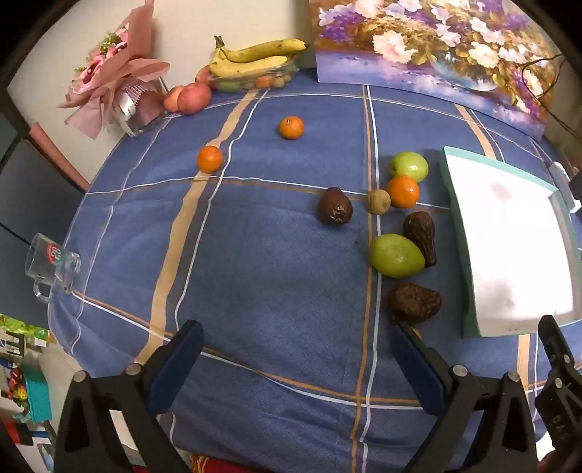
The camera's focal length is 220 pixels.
[request] distance from camera to the spot at (294, 288) (m)? Roughly is fine.
[reply] approximately 0.21 m
[request] distance from camera to the spot at (264, 226) (m)? Roughly is fine.
[reply] approximately 0.24 m
[request] distance from camera to the spot at (374, 185) (m)? Roughly is fine.
[reply] approximately 0.24 m
[request] distance from camera to the spot at (343, 265) (m)? Roughly is fine.
[reply] approximately 0.21 m
[request] distance from camera to the spot at (455, 178) (m)? Roughly is fine.
[reply] approximately 0.22 m
[request] distance from camera to the spot at (457, 303) (m)? Roughly is fine.
[reply] approximately 0.17 m
